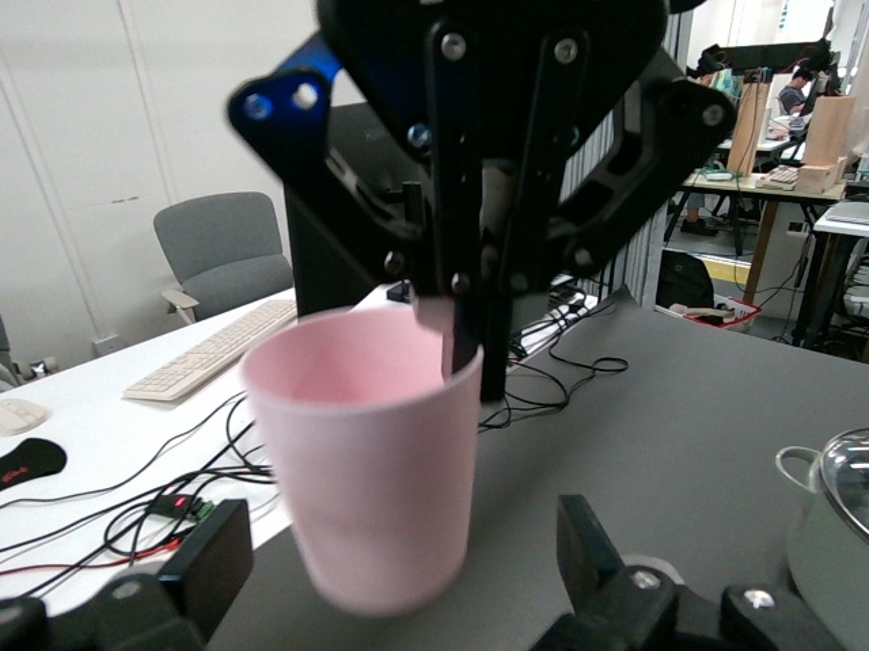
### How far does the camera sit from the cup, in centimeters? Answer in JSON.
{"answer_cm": 16.1}

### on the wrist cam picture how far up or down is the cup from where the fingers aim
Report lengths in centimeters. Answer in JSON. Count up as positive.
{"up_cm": 2.2}

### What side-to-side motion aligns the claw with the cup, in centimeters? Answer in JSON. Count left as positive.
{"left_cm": 1.1}

